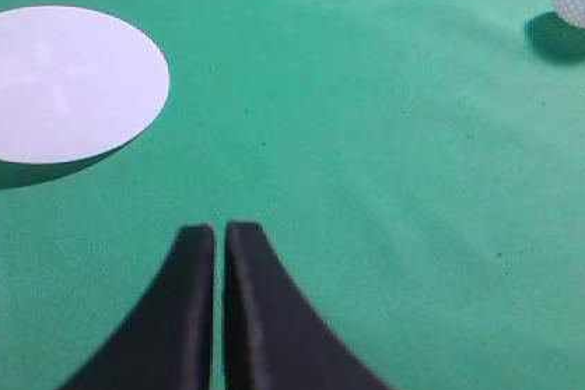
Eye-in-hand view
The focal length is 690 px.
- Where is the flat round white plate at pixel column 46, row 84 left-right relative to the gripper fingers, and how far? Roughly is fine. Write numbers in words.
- left by eighty-five millimetres
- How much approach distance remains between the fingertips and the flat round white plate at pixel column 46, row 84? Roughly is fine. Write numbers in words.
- two hundred twenty millimetres
